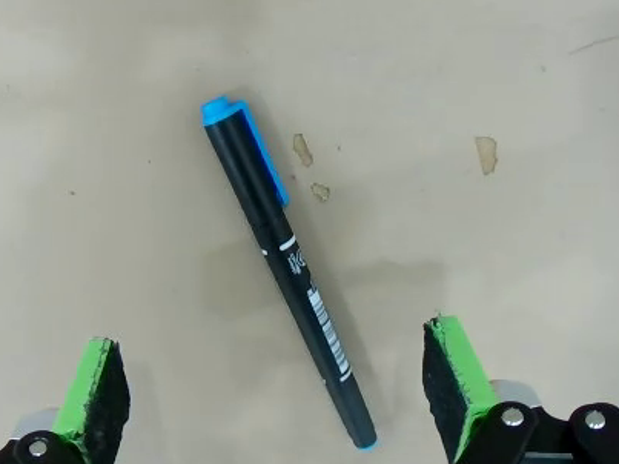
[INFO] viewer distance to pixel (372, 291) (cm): 17.7
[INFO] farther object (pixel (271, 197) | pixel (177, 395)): pixel (177, 395)
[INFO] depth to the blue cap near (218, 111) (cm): 14.4
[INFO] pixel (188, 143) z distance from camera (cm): 15.5
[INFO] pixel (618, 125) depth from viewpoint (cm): 16.8
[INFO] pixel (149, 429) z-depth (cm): 18.6
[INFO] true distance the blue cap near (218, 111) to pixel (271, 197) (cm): 2.8
